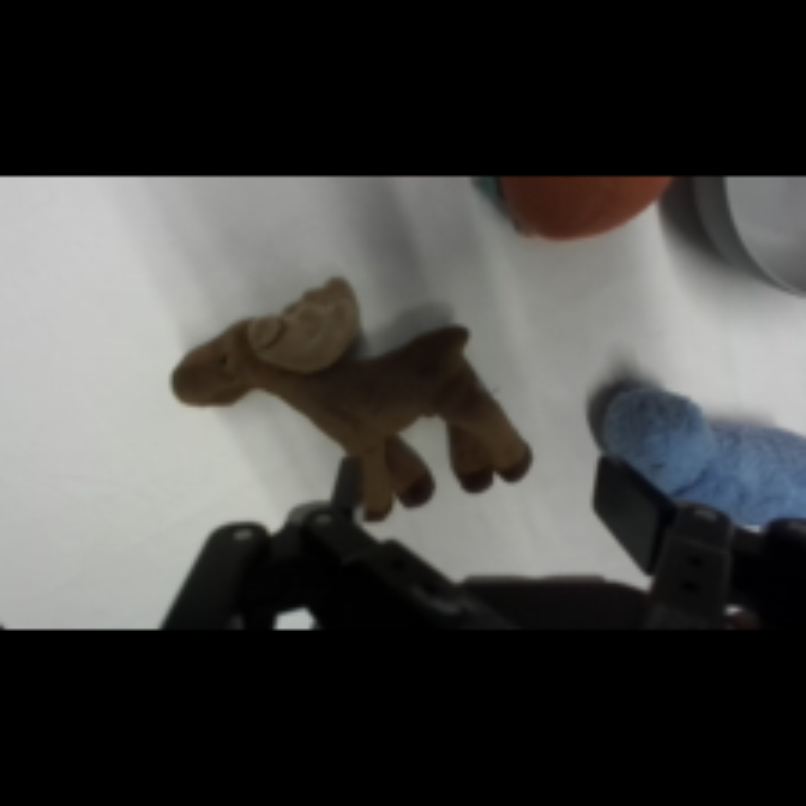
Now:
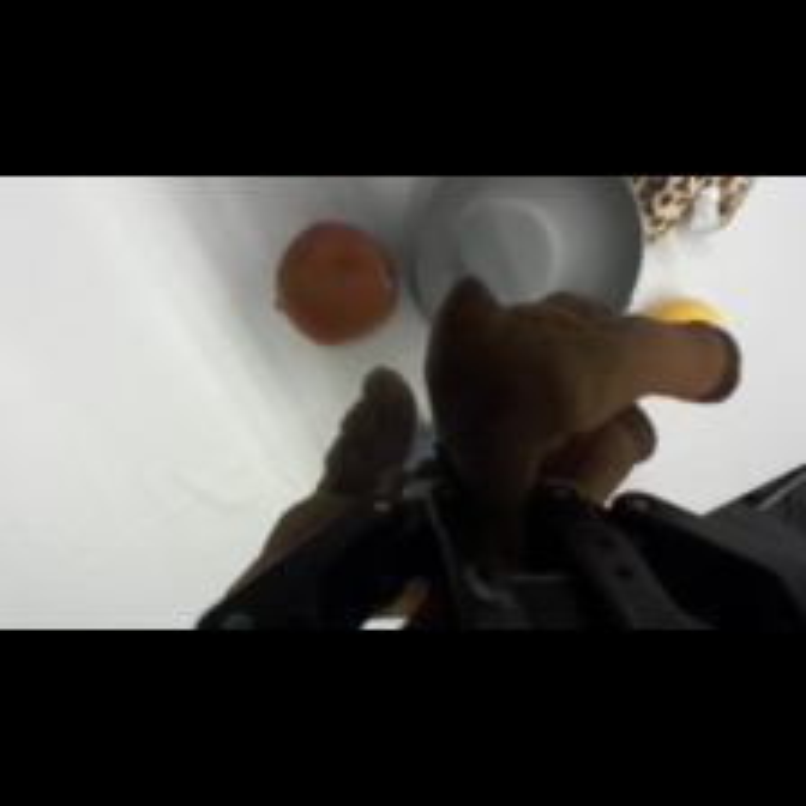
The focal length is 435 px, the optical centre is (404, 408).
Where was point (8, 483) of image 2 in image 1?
[93, 399]
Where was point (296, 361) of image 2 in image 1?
[482, 270]
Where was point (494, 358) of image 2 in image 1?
moved
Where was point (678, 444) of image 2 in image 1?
out of view
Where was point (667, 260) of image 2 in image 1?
out of view
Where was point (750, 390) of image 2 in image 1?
out of view
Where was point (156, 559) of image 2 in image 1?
[260, 515]
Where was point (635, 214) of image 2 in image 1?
out of view
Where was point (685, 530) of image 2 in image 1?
on the gripper
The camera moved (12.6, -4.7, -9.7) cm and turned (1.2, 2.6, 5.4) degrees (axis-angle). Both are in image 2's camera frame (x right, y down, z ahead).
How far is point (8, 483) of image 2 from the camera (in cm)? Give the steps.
Match in image 1: (93, 399)
Lens distortion: small
Corrected for the turn = (93, 399) rotated by (-1.2, -2.6, -5.4) degrees = (63, 439)
Parallax in x = 63 − 8 = 55 px
Pixels from centre = 63 − 404 = -341 px
Depth = (focal length × move right − pixels from centre × move ahead) ÷ parallax = (435 × 12.6 − (-341) × (-9.7)) ÷ 55 = (5481 − 3307.7) ÷ 55 = 2173.3 ÷ 55 = 39.5 cm
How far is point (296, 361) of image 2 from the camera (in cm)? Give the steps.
Match in image 1: (482, 270)
Lens distortion: small
Corrected for the turn = (482, 270) rotated by (-1.2, -2.6, -5.4) degrees = (449, 275)
Parallax in x = 449 − 296 = 153 px
Pixels from centre = 449 − 404 = 45 px
Depth = (focal length × move right − pixels from centre × move ahead) ÷ parallax = (435 × 12.6 − 45 × (-9.7)) ÷ 153 = (5481 − (-436.5)) ÷ 153 = 5917.5 ÷ 153 = 38.7 cm
